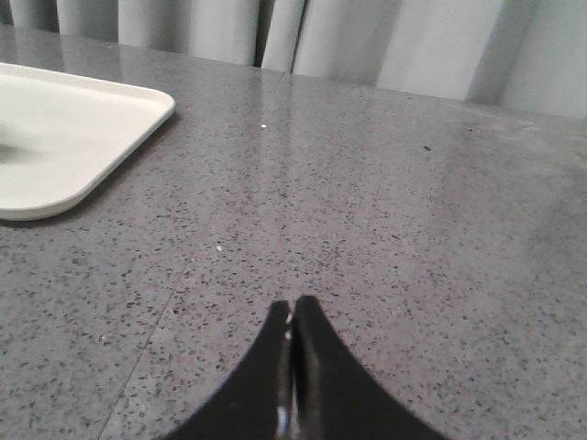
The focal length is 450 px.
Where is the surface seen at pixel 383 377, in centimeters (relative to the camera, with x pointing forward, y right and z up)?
(20.5, 4.2, -7.6)

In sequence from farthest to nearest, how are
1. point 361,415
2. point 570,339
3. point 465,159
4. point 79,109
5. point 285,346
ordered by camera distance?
1. point 465,159
2. point 79,109
3. point 570,339
4. point 285,346
5. point 361,415

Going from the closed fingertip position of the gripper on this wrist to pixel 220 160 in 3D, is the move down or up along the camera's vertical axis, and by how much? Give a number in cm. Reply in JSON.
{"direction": "up", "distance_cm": 7.1}

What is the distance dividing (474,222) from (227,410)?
304 mm

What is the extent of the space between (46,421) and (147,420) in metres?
0.036

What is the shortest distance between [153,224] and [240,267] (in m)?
0.066

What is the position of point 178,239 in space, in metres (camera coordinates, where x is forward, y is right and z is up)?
(0.270, -0.067, -0.018)

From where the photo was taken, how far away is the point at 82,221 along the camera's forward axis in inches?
10.75

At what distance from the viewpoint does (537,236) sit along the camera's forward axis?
0.329 meters

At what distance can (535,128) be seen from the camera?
0.543 meters

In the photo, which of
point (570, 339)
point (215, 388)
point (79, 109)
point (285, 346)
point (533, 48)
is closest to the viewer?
point (285, 346)

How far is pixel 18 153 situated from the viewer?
32.6cm

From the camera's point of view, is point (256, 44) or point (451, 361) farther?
point (256, 44)

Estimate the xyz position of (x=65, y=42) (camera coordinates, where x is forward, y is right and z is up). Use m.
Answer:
(0.584, -0.288, 0.214)

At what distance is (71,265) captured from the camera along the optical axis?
24.0 centimetres

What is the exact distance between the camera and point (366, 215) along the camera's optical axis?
32.2 centimetres

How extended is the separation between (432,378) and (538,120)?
481 millimetres

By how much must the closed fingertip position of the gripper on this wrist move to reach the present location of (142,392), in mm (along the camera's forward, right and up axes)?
(66, -62, -42)

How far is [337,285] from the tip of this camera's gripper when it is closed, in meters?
0.140

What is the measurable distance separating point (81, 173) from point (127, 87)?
0.151 metres

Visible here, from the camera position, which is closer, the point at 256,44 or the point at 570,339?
the point at 570,339

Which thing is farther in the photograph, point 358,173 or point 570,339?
point 358,173

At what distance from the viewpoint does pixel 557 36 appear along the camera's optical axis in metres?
0.584

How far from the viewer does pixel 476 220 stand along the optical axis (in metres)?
0.337

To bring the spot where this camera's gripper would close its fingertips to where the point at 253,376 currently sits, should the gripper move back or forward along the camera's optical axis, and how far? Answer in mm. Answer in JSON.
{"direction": "back", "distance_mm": 38}

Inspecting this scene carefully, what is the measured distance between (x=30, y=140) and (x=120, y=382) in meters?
0.239

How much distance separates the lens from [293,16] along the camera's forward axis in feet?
1.886
